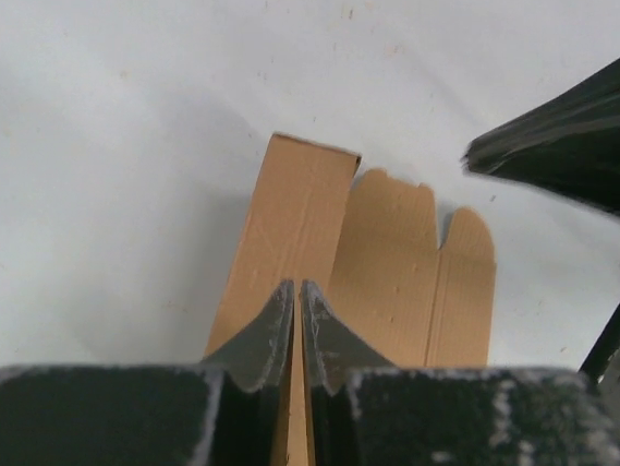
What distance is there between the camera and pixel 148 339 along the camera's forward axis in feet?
0.866

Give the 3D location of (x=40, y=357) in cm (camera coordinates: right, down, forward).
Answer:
(-16.2, 7.5, 24.7)

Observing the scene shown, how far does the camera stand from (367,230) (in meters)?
0.317

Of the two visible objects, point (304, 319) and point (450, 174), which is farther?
point (450, 174)

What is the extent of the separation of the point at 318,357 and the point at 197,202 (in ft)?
0.769

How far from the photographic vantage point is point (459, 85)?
0.381 metres

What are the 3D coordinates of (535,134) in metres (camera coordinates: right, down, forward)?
(0.092, -0.040, 0.174)

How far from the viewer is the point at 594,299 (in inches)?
14.01

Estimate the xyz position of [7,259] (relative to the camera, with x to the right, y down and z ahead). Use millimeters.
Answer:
(-190, 16, 257)

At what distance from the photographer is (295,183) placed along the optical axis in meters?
0.219

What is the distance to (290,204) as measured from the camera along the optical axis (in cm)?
21.5

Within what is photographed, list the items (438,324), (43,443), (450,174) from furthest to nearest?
(450,174) > (438,324) > (43,443)

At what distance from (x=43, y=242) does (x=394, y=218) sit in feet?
0.804

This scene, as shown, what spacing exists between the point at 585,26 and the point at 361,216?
348mm

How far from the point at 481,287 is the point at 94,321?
277 millimetres

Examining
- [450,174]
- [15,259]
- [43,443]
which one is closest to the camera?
[43,443]

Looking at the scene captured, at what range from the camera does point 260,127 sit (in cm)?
32.4

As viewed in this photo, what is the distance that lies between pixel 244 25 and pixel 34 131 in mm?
182

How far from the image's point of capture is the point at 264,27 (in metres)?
0.351

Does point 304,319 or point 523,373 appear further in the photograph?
point 304,319

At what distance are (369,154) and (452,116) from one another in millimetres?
91

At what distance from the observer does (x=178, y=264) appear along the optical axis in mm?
281
